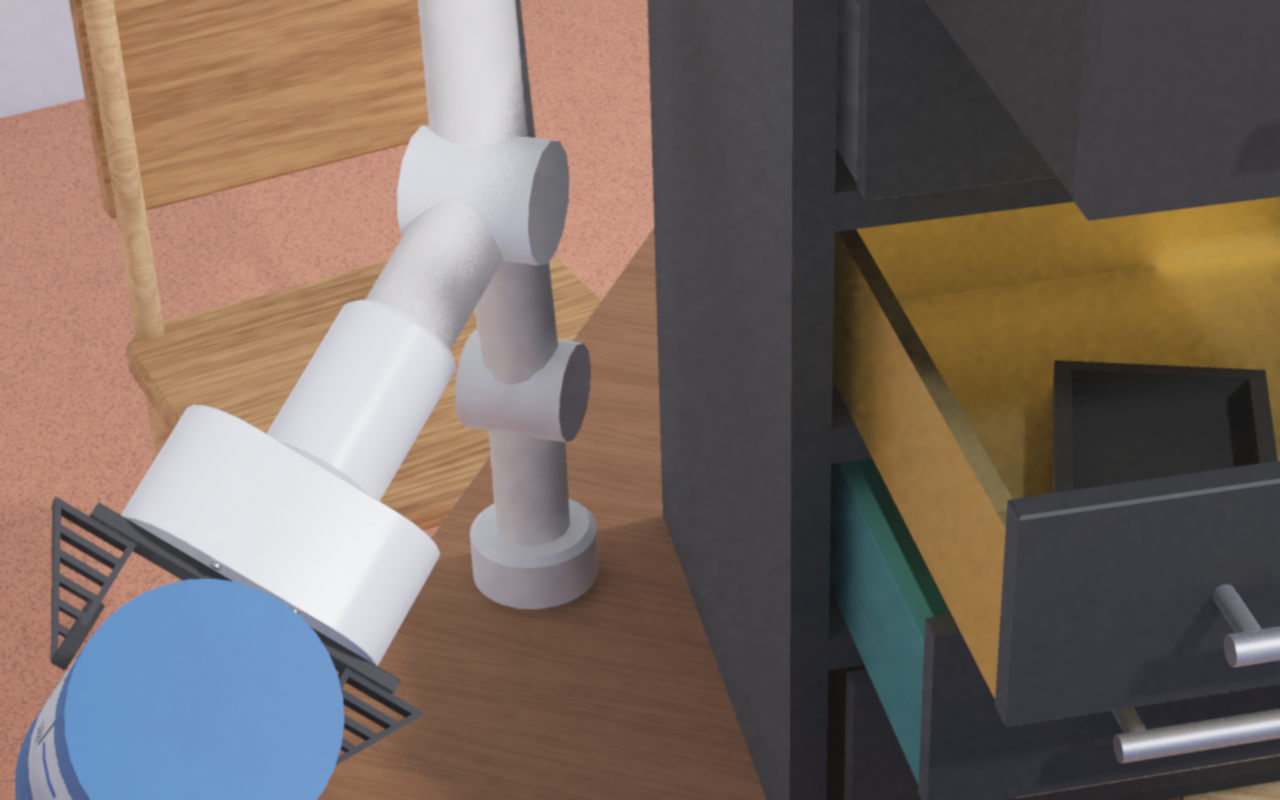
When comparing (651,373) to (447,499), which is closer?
(651,373)

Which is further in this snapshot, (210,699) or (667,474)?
(667,474)

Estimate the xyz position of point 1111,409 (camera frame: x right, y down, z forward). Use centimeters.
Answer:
(19.5, 0.4, 102.7)

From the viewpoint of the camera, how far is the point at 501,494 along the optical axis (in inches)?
51.50

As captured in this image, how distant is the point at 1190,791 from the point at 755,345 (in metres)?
0.319

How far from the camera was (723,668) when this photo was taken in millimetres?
1264

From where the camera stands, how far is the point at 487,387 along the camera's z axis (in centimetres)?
126.5

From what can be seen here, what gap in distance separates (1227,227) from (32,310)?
8.127 feet

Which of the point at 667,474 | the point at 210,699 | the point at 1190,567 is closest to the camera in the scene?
the point at 210,699

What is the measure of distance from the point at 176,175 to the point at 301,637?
5.199ft

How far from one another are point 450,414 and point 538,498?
960 mm

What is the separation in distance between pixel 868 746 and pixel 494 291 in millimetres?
295

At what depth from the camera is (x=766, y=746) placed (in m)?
1.175

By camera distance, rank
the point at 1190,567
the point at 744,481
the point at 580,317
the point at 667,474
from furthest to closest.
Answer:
the point at 580,317 → the point at 667,474 → the point at 744,481 → the point at 1190,567

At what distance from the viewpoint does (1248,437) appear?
3.301ft

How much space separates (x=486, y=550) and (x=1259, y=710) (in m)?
0.462

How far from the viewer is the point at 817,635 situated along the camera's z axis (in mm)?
1088

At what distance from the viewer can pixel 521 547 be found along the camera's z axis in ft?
4.322

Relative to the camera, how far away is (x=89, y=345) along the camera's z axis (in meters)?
3.271

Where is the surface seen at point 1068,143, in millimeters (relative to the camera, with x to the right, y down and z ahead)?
(126, -75, 728)

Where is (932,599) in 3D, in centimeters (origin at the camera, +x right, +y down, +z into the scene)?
(13.1, 8.9, 110.8)

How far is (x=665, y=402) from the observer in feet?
4.376
